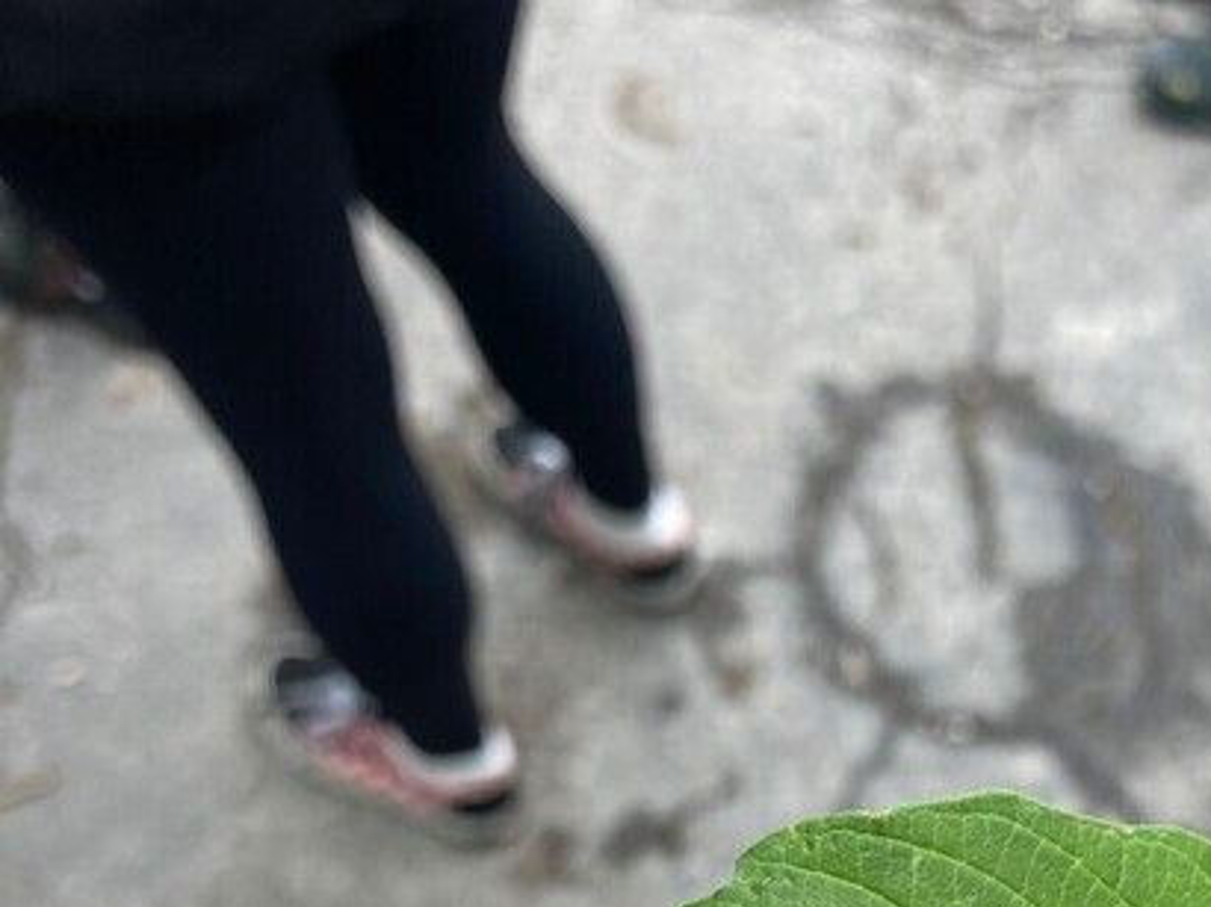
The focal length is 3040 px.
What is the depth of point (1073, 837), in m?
1.238
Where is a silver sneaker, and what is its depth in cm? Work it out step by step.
Location: (595, 524)
Endpoints: (485, 447), (698, 589)
Apparent span = √((698 - 485)² + (589 - 447)²) = 256 px
Real span ≈ 22.8 cm
Distance from the camera = focal length × real span / apparent span = 3040 × 22.8 / 256 = 270.8 cm
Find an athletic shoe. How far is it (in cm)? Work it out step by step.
Location: (388, 757)
Endpoints: (270, 695), (515, 822)
Apparent span = √((515 - 270)² + (822 - 695)²) = 276 px
Real span ≈ 23.7 cm
Distance from the camera = focal length × real span / apparent span = 3040 × 23.7 / 276 = 261.0 cm
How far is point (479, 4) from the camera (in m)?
1.954
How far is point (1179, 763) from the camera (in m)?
2.640
